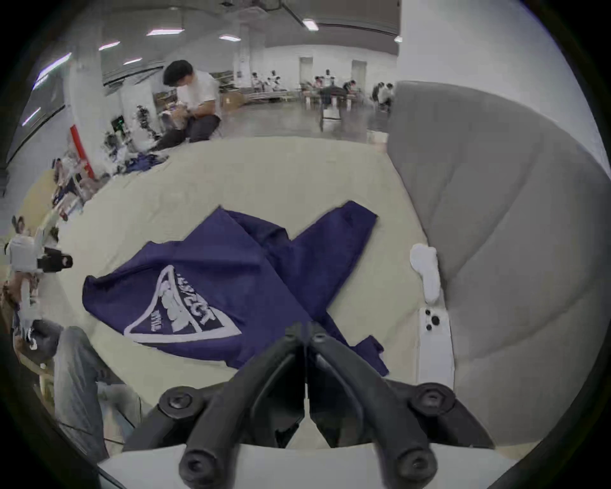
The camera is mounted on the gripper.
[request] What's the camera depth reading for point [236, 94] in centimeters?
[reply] 490.2 cm
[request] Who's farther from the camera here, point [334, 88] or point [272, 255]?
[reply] Point [334, 88]
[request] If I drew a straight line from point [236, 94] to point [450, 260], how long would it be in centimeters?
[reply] 783.1 cm
